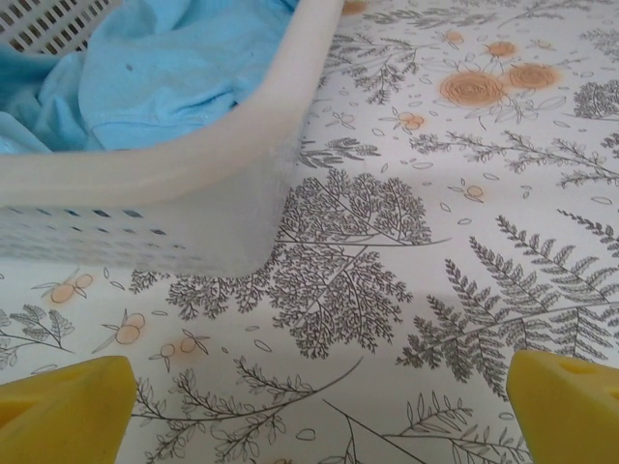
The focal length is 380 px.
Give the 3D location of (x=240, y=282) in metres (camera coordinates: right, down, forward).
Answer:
(-0.034, 0.024, 0.179)

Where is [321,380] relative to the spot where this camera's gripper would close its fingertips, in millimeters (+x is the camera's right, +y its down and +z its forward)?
(2, 24, 54)

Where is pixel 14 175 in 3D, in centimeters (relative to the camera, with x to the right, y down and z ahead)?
(-6.7, -1.3, 8.4)

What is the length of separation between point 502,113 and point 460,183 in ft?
0.220

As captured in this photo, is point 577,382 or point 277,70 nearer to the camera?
point 577,382

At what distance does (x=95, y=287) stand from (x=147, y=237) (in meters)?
0.080

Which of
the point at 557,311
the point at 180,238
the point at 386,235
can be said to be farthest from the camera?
the point at 386,235

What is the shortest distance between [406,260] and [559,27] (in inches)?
9.57

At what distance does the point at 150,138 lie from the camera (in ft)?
0.637

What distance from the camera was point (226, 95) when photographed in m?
0.207

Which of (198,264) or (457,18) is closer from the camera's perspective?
(198,264)

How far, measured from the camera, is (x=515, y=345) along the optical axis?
147 millimetres

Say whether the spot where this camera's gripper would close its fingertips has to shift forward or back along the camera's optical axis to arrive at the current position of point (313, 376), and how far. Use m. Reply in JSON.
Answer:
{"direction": "forward", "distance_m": 0.056}

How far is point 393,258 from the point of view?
0.177 meters

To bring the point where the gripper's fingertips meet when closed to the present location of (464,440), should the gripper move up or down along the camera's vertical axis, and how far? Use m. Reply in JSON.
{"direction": "down", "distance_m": 0.038}

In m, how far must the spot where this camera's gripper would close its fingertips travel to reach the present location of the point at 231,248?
0.065

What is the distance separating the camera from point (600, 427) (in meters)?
0.065

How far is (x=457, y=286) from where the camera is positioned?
0.165 meters

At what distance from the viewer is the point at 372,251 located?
0.181 m

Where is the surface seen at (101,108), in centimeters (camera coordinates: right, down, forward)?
(-11.2, -6.5, 19.7)

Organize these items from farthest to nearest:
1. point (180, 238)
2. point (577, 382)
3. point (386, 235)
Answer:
point (386, 235) → point (180, 238) → point (577, 382)

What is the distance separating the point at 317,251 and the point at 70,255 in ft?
0.387

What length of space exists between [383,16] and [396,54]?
0.212 ft

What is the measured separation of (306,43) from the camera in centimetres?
9.9

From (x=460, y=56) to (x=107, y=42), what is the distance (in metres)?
0.236

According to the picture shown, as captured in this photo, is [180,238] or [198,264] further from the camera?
[198,264]

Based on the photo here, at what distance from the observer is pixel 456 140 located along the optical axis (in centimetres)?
22.0
